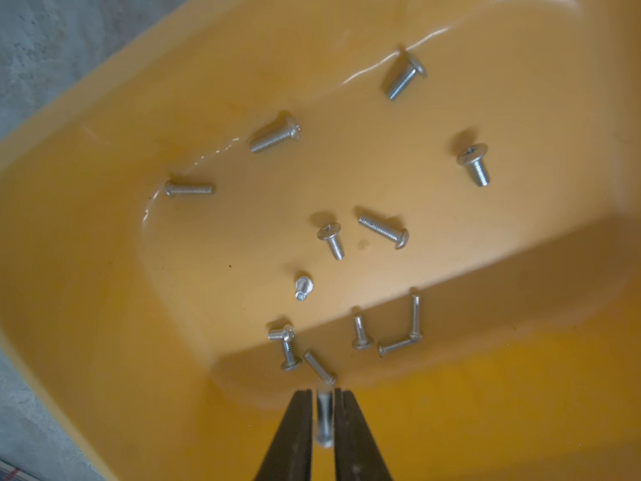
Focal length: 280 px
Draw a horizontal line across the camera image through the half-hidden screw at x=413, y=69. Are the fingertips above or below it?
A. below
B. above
A
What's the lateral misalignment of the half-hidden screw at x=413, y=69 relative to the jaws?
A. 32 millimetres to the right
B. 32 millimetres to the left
A
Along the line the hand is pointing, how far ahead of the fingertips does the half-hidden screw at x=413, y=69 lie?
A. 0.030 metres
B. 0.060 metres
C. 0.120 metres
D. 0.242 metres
B
